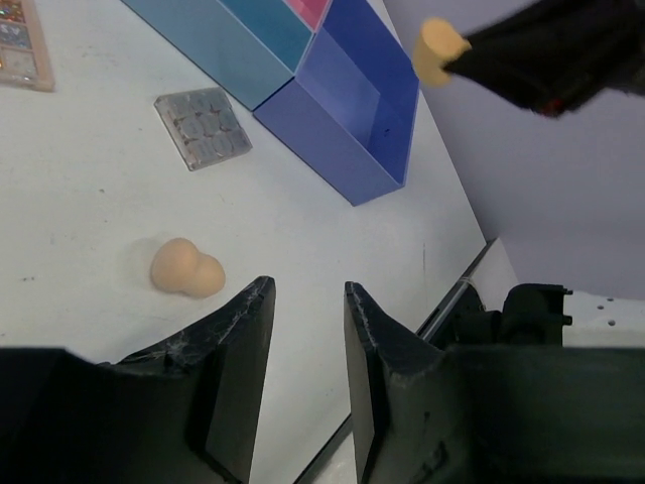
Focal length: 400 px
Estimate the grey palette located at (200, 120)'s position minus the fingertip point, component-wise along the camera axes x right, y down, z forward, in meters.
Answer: (-0.102, -0.127, 0.200)
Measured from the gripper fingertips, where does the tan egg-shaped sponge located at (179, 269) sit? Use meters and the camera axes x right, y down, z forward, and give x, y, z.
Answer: (-0.094, 0.000, 0.128)
